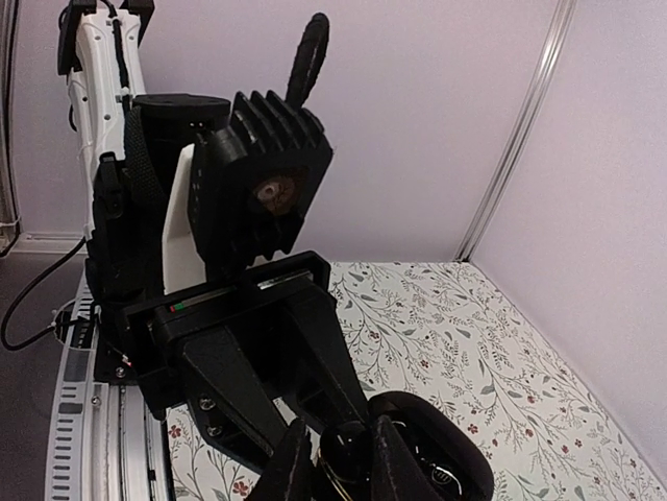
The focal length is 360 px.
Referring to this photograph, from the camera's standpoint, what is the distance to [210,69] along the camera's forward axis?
1.543 ft

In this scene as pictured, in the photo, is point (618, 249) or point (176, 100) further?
point (618, 249)

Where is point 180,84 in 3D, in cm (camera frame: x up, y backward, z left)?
(24.9, -46.7, 23.4)

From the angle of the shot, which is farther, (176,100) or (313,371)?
(176,100)

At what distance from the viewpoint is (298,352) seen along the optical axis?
13.7 centimetres

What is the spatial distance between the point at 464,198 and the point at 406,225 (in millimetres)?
165

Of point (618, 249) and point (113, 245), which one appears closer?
point (113, 245)

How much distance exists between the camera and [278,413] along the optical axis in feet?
0.349

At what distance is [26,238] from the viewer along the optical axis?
0.462 metres

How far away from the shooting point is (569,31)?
1.913 ft

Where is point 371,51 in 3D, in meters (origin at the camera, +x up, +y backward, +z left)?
(0.335, -0.542, -0.063)

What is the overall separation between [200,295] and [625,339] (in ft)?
2.373

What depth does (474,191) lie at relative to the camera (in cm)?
81.2

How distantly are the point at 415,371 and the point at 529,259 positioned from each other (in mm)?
431

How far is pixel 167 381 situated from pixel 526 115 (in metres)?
0.860

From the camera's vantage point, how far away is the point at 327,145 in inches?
3.77

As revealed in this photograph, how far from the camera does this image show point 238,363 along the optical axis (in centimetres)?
11.3

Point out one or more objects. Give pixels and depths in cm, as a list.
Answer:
- open case [443,459]: 9.0 cm
- bud [349,454]: 9.3 cm
